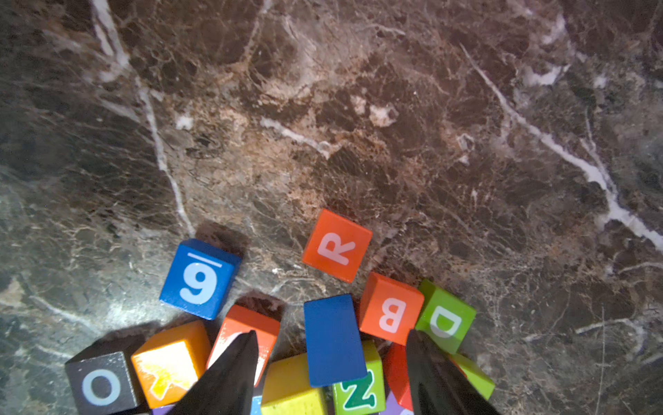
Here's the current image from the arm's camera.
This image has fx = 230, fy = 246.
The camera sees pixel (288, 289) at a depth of 13.9cm.
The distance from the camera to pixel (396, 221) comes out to 14.3cm.
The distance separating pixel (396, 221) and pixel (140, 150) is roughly 14.9cm.
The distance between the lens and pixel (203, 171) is 12.9cm.
